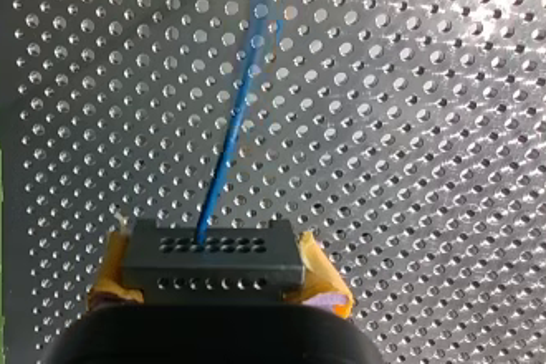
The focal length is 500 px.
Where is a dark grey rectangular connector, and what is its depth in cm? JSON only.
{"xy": [240, 268], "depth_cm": 11.4}
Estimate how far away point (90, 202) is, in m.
0.405
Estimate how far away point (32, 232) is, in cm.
42.2
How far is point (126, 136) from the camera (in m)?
0.379
